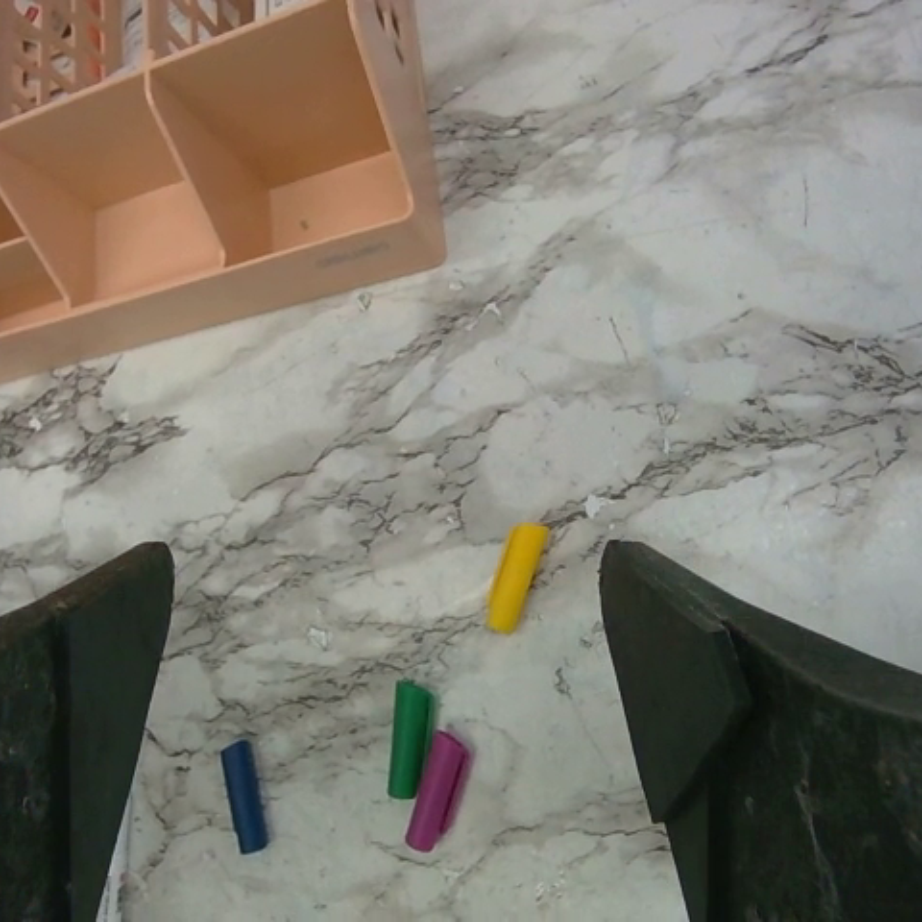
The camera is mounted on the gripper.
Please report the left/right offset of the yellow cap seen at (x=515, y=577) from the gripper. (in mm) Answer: 43 millimetres to the right, approximately.
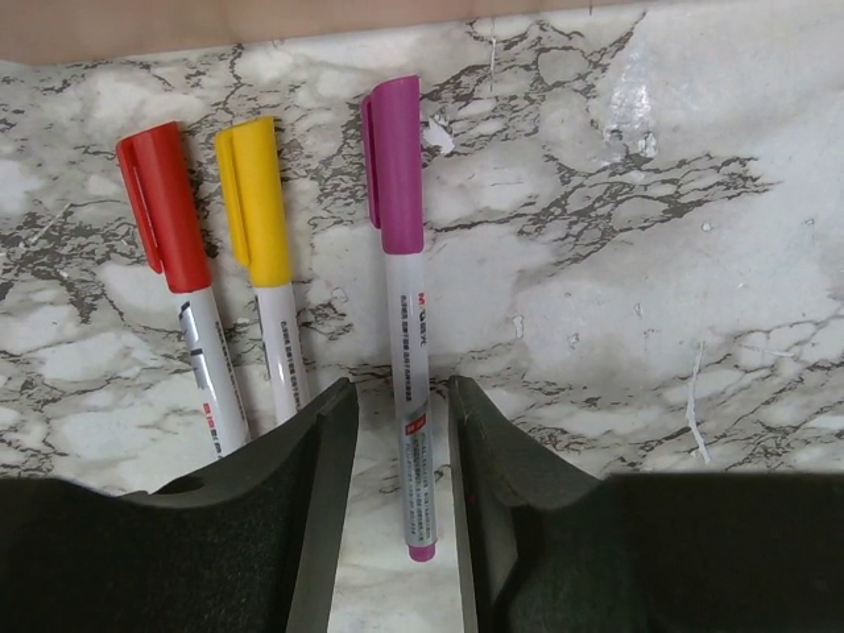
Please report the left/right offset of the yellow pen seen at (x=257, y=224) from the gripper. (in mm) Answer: 35 millimetres to the left, approximately.
